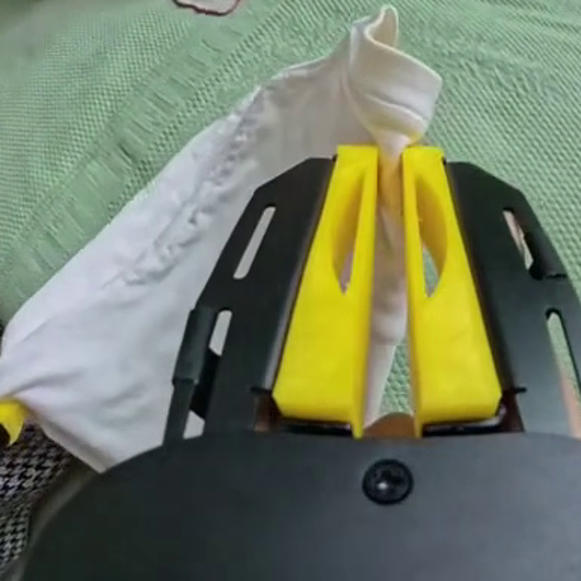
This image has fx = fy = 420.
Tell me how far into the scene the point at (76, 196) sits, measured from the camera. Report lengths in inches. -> Roughly 17 in from the viewpoint.
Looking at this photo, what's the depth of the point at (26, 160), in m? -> 0.45 m, roughly.
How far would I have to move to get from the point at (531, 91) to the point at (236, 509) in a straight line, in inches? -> It comes to 16 in.
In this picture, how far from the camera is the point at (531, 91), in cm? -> The point at (531, 91) sits about 31 cm away.
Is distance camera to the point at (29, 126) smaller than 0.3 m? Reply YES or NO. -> NO.
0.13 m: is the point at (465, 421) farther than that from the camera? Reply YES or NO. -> NO.
